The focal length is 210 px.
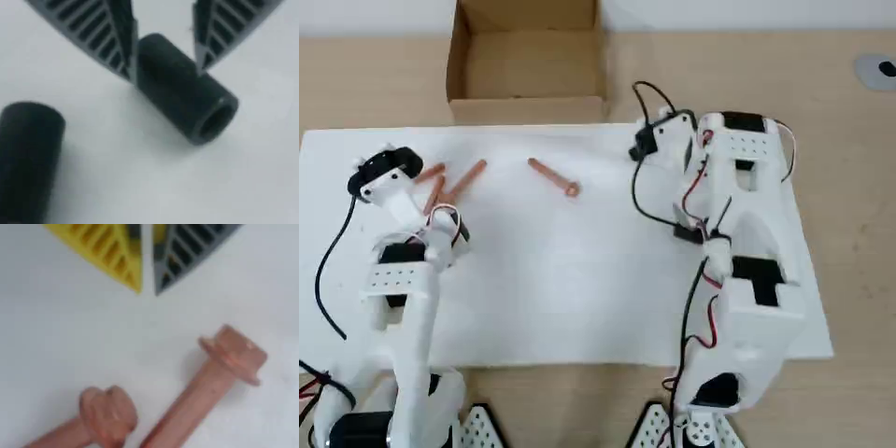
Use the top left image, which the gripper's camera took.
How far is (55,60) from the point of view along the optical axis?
15.9 cm
